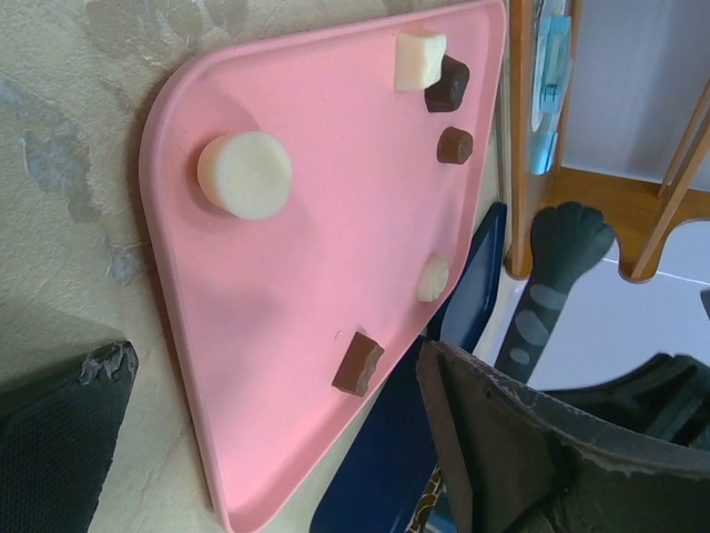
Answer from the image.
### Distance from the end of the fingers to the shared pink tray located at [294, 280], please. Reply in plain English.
Distance from the fingertips to the shared pink tray: 7.3 cm.

